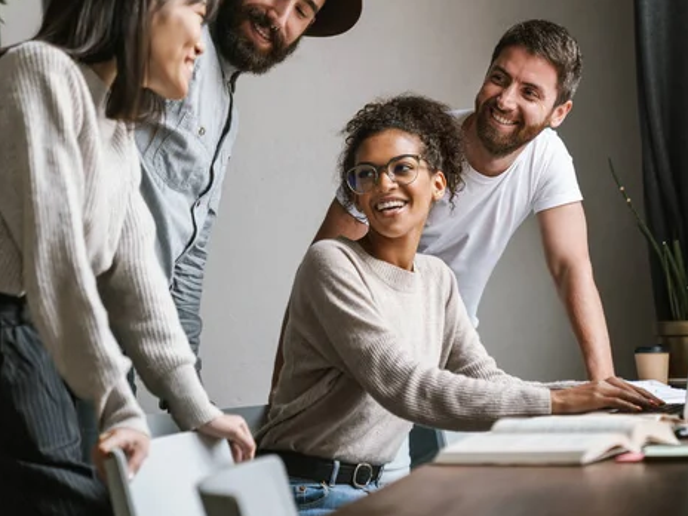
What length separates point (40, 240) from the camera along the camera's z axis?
4.37 feet

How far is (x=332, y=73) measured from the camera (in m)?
3.94

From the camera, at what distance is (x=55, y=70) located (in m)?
1.39

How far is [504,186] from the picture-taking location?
2.75 metres

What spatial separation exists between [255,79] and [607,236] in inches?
51.9

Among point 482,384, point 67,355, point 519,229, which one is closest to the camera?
point 67,355

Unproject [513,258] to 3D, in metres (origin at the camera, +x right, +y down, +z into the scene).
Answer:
(0.56, 0.00, 3.78)

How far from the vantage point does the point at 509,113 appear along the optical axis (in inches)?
104

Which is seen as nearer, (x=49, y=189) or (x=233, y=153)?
(x=49, y=189)

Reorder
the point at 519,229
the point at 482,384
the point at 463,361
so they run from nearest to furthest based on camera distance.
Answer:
the point at 482,384
the point at 463,361
the point at 519,229

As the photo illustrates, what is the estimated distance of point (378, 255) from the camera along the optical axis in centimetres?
207

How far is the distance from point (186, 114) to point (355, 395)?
80 cm

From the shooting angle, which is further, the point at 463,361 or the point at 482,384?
the point at 463,361

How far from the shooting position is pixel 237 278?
13.0 ft

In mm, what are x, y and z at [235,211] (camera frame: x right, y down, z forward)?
(-379, -163, 3990)

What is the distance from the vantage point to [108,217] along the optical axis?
148cm

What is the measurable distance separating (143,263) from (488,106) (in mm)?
1316

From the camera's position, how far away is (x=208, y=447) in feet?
4.41

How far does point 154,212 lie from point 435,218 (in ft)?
2.18

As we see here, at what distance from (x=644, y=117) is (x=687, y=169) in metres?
0.21

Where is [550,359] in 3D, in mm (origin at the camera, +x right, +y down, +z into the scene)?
(683, 335, 3759)

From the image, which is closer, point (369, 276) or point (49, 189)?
point (49, 189)

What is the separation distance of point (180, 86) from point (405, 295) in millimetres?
662
